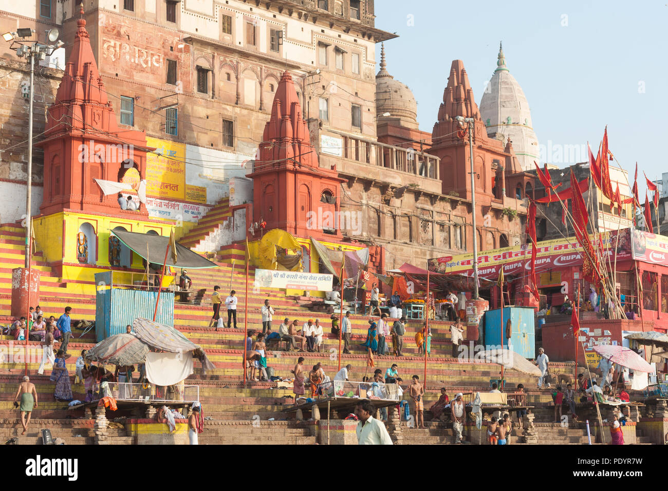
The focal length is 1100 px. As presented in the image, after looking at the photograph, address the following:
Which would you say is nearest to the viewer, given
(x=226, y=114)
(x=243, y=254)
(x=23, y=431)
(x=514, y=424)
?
(x=23, y=431)

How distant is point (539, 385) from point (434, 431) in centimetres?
717

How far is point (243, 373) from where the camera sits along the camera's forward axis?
25125mm

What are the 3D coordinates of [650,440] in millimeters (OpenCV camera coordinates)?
(7329, 4518, 25391)

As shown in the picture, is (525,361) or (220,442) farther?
(525,361)

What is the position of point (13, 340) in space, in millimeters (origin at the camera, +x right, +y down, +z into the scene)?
(-7127, 2111, 24375)

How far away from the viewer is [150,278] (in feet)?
109

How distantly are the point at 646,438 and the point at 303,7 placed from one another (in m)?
30.1

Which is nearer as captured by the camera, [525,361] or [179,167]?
[525,361]

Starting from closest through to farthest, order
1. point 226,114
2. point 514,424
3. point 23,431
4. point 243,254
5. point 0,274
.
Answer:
point 23,431, point 514,424, point 0,274, point 243,254, point 226,114

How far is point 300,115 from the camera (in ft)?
141

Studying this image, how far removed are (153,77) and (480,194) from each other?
16.4 m

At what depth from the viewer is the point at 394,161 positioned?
4772 cm

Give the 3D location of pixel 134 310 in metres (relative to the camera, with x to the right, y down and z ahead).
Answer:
(-4.74, 1.54, 26.05)

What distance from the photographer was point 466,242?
49438 mm

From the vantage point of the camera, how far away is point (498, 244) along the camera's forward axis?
5119 centimetres

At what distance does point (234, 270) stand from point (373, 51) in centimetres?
2005

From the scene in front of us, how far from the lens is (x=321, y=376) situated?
23.5 meters

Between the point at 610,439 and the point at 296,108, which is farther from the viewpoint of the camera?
the point at 296,108

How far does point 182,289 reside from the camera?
30.9 m

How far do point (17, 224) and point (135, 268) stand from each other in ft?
17.4

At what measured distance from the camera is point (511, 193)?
184 feet

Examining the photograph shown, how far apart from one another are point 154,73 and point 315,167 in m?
7.83
